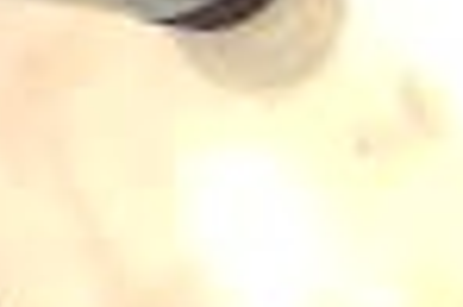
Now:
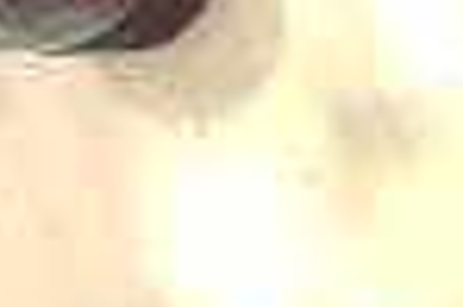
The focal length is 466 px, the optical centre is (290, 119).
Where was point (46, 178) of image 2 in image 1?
[115, 143]
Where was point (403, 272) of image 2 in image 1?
[438, 241]
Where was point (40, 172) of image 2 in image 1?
[110, 137]
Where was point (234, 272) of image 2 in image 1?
[285, 235]
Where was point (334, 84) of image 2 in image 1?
[385, 67]
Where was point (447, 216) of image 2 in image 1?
out of view
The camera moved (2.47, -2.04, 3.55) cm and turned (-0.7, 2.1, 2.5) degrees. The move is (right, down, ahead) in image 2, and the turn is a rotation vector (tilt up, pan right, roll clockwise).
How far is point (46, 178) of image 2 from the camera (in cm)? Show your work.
Match in image 1: (115, 143)
Lens distortion: too large to triangulate
Depth ≈ 30.0 cm
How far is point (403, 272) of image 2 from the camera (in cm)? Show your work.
Match in image 1: (438, 241)
Lens distortion: too large to triangulate
Depth ≈ 29.4 cm
